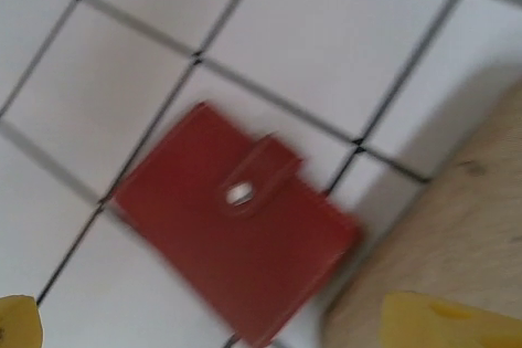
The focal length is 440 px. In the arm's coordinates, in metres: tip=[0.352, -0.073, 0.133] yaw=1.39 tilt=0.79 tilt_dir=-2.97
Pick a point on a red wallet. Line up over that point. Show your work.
Red wallet: at (238, 219)
Going straight down, the gripper lands at: (289, 294)
Gap right in the image ≈ -0.020 m
Gap up in the image ≈ 0.034 m
Image right, in the arm's axes = (cos(yaw), sin(yaw)) = (cos(1.39), sin(1.39)) = (0.180, 0.984)
Image up, in the arm's axes = (-sin(yaw), cos(yaw)) = (-0.984, 0.180)
Move = gap right × image right + gap up × image up = -0.020 × (0.180, 0.984) + 0.034 × (-0.984, 0.180) = (-0.037, -0.014) m
New position = tip + move = (0.352, -0.073) + (-0.037, -0.014) = (0.315, -0.087) m
Length of the move = √((-0.037)² + (-0.014)²) = 0.040 m
Already lined up (within 0.02 m)? 0.040 ≥ 0.02, so no
